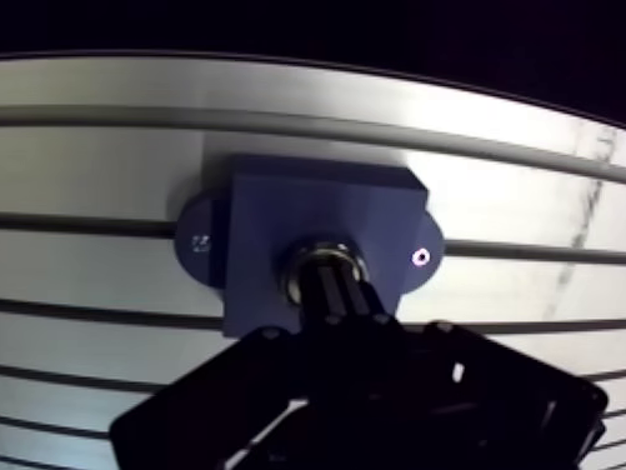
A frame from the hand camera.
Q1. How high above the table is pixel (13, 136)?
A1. Its height is 0 mm.

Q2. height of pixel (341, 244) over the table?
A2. It's 29 mm up.

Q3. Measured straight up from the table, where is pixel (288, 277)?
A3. It's 32 mm up.

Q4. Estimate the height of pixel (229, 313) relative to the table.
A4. It's 26 mm up.

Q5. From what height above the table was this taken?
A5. The camera is at 183 mm.

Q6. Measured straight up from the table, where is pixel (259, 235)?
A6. It's 25 mm up.

